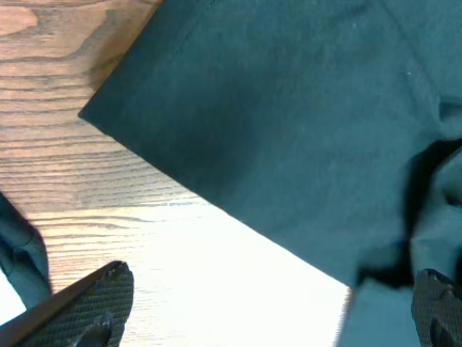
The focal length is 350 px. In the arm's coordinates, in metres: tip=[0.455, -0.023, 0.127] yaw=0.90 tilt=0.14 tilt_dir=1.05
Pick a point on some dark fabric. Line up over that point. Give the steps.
Dark fabric: pixel (372, 101)
Going straight down, the gripper lands at: (244, 121)
Error right in the picture ≈ 0.082 m
Error up in the picture ≈ 0.010 m
Picture right, in the arm's axes = (cos(yaw), sin(yaw)) = (cos(0.90), sin(0.90)) = (0.622, 0.783)
Picture up, in the arm's axes = (-sin(yaw), cos(yaw)) = (-0.783, 0.622)
Move = error right × picture right + error up × picture up = 0.082 × (0.622, 0.783) + 0.010 × (-0.783, 0.622) = (0.043, 0.070) m
Goal = tip + move = (0.455, -0.023) + (0.043, 0.070) = (0.498, 0.047) m
Length of the move = √(0.043² + 0.070²) = 0.082 m
Already lined up (within 0.02 m)? 0.082 ≥ 0.02, so no
